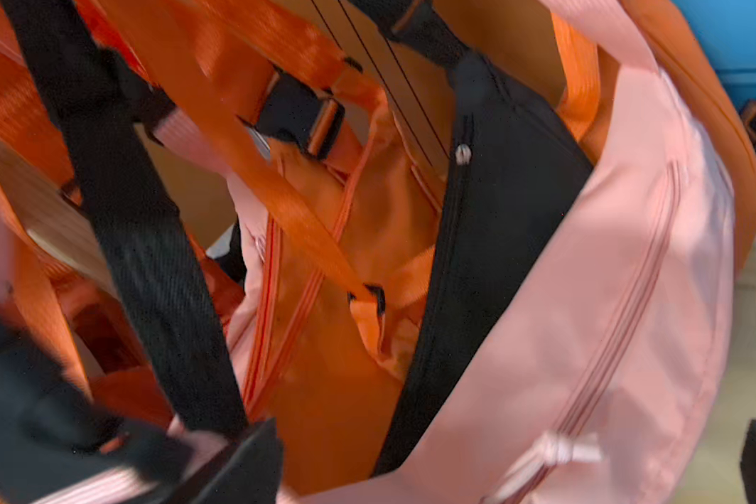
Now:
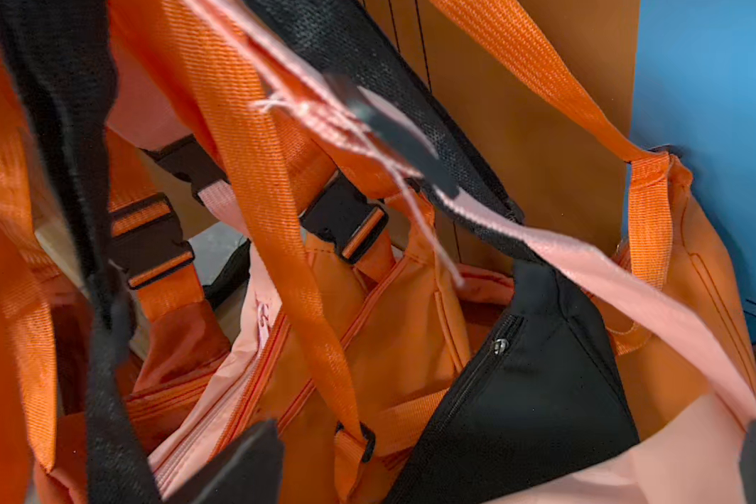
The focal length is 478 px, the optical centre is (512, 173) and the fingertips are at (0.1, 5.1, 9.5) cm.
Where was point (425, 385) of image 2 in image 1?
[424, 247]
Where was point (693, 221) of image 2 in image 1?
out of view
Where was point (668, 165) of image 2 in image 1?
out of view
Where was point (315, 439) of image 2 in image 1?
[338, 321]
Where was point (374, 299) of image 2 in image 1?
[352, 187]
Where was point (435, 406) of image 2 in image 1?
[434, 250]
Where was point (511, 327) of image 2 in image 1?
[466, 128]
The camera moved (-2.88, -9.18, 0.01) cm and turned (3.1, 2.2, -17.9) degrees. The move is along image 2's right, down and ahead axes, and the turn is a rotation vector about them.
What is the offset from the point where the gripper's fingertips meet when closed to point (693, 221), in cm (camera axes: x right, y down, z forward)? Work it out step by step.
Match in image 1: out of view, so can't triangulate
Estimated depth ≈ 31.1 cm
Right of the camera ≈ 11.8 cm
Down from the camera ≈ 2.9 cm
From the fingertips = (right, down, depth) - fingertips = (11.8, 2.9, 31.1) - (0.1, 5.1, 9.5) = (11.7, -2.2, 21.6) cm
If I closed now, would that point be between the fingertips? no
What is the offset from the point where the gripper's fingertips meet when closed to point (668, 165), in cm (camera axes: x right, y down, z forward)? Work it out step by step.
Match in image 1: out of view, so can't triangulate
Estimated depth ≈ 28.3 cm
Right of the camera = (x - centre x) * depth / focal length = (668 - 512) * 28.3 / 478 = 9.2 cm
Down from the camera = (y - centre y) * depth / focal length = (165 - 173) * 28.3 / 478 = -0.5 cm
From the fingertips = (right, down, depth) - fingertips = (9.2, -0.5, 28.3) - (0.1, 5.1, 9.5) = (9.1, -5.6, 18.8) cm
If I closed now, would that point be between the fingertips? no
